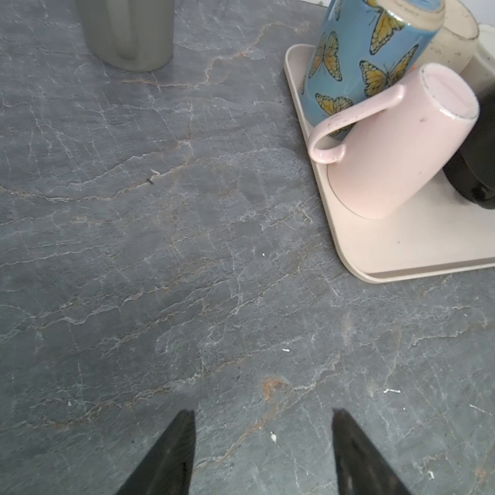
[request] Should someone who says the butterfly mug at pixel (x=376, y=34) appears left of the gripper in the wrist camera view be corrected?
[reply] yes
[request] Which side edge, left or right, would the grey mug at pixel (x=127, y=27) leave the frame through if it took the longest horizontal path out?
[reply] right
[request] Printed on a clear overhead transparency and flipped over, which side of the pink mug at pixel (x=418, y=121) would the grey mug at pixel (x=127, y=27) show up on, left or right?
[reply] right
[request] Reading the image from its top edge downward, does the butterfly mug at pixel (x=376, y=34) come before the pink mug at pixel (x=418, y=121)?
[reply] yes
[request] If the gripper needs to reach the pink mug at pixel (x=418, y=121), does it go right or left from the camera's viewpoint?
[reply] right
